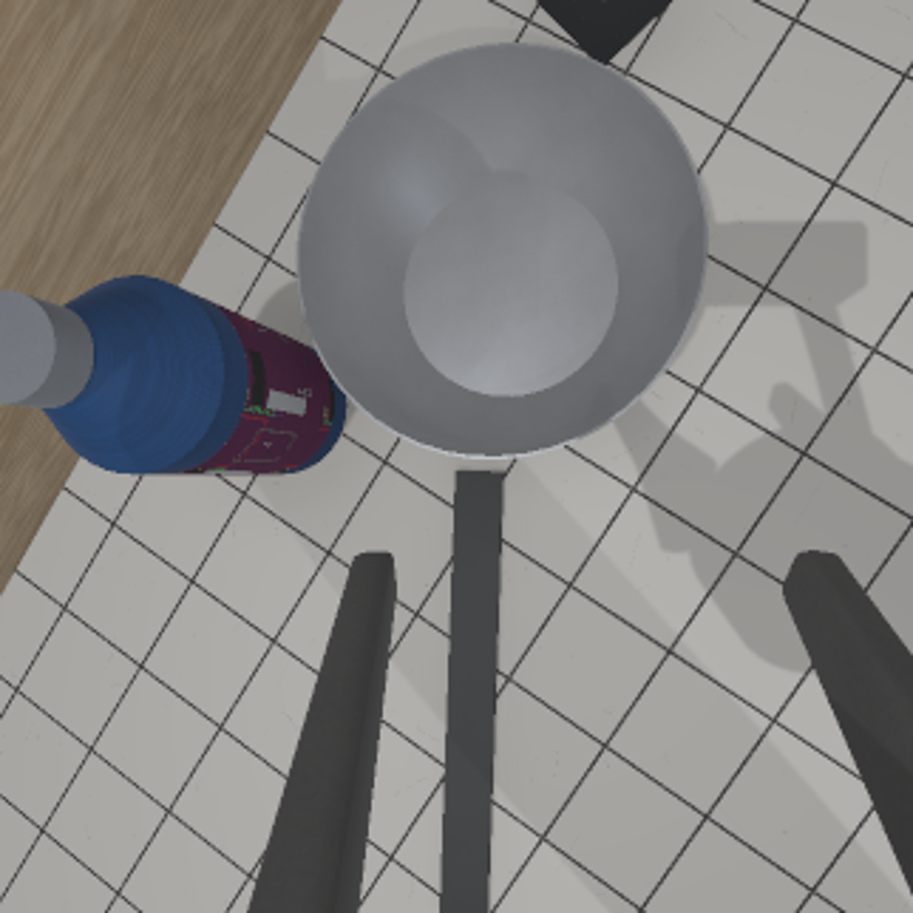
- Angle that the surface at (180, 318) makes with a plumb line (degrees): 34°
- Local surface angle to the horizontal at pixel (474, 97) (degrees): 62°
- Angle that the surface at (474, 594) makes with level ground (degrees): 0°
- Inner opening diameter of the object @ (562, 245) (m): 0.160 m
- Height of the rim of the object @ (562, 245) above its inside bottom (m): 0.050 m
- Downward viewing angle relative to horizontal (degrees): 78°
